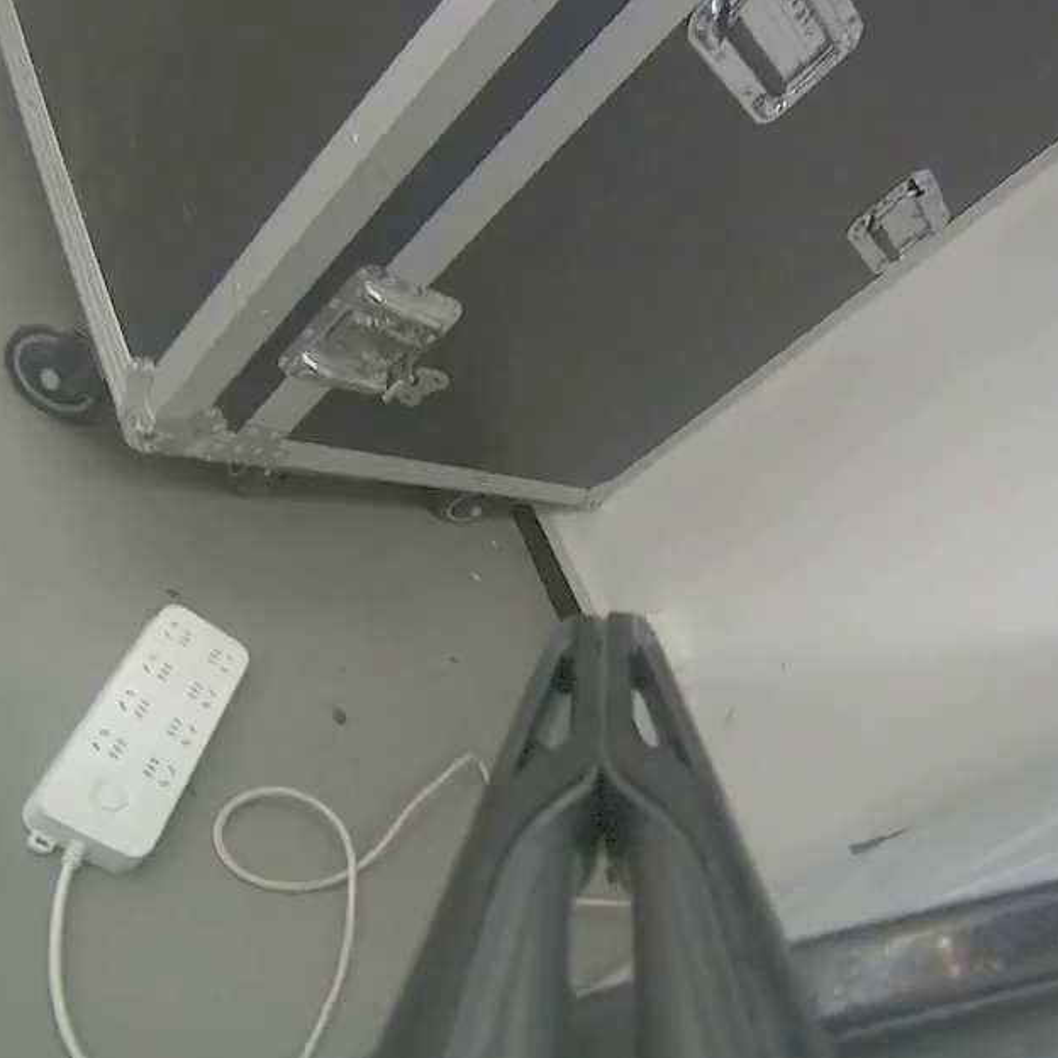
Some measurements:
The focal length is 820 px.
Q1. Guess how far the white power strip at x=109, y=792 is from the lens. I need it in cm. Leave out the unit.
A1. 63.9

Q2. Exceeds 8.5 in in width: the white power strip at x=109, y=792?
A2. nope

